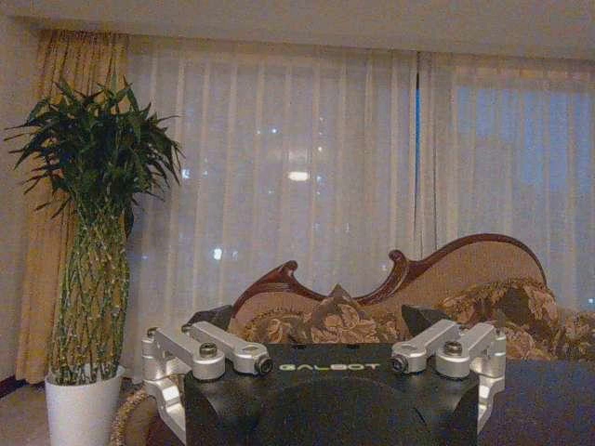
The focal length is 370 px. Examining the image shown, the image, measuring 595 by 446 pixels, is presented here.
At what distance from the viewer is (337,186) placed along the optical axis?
8.434 feet

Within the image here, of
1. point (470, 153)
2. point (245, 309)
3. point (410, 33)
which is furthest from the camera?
point (470, 153)

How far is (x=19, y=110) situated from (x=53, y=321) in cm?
134.9

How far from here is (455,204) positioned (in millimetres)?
2618

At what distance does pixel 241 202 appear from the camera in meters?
2.55

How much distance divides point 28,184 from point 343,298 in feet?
7.05

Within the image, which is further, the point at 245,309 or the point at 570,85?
the point at 570,85

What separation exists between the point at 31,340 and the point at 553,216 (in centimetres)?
363.6

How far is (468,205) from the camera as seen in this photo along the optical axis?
2.62m

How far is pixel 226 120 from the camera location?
2.56 m

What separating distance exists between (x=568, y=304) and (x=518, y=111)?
1432 millimetres

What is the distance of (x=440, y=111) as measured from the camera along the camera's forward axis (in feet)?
8.70

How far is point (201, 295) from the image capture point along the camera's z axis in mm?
2518

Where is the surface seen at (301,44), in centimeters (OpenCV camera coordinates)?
(1.6, -126.3, 251.6)

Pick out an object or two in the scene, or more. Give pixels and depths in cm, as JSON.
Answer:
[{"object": "white pot", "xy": [85, 409], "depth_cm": 163.9}]

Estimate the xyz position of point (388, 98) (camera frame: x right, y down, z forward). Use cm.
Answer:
(63.2, -91.6, 260.6)

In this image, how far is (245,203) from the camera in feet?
8.38

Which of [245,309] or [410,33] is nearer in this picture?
[245,309]
